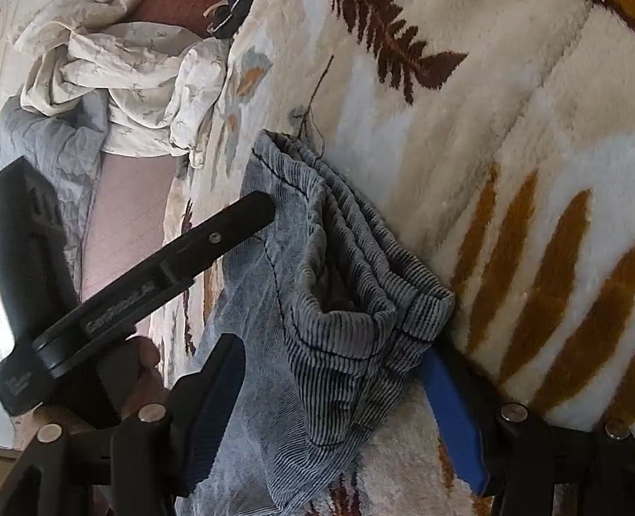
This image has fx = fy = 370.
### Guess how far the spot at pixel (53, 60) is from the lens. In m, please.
0.45 m.

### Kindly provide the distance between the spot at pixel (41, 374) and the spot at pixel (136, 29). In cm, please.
54 cm.

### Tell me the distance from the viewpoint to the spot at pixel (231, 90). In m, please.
0.37 m.

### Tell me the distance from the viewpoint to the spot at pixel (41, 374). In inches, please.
5 in.

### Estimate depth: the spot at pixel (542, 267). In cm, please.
8 cm.

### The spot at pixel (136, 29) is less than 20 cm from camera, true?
No.

